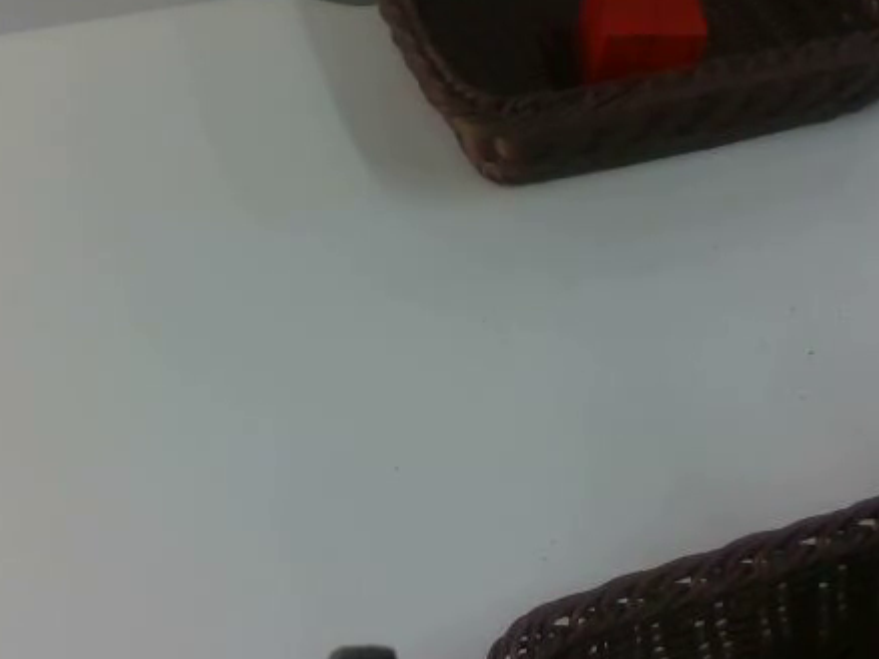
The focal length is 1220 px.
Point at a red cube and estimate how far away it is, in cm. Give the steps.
Location: (639, 21)
Edges: (579, 25), (703, 16)
Size in pixels = √((703 - 579)² + (25 - 16)²) = 124 px
Actual size ≈ 5.8 cm
Depth = focal length · actual size / size in pixels = 1220 · 5.8 / 124 = 57.1 cm
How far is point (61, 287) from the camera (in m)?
0.569
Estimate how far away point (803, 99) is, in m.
0.600
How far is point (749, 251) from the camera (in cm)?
58.4
